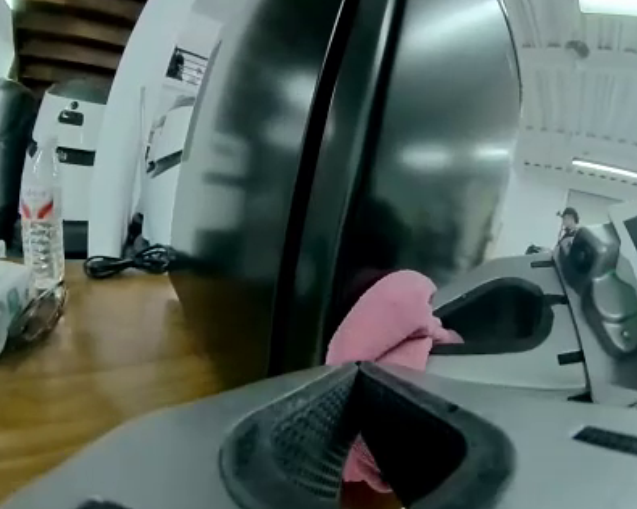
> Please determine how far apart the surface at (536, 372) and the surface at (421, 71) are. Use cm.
18.6 cm
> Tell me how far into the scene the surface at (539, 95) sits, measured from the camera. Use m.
1.952 m
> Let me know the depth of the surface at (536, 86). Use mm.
1829 mm
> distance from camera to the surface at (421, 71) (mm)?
124 mm
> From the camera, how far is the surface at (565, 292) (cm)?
9.6 cm
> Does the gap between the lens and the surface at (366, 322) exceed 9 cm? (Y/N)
Y
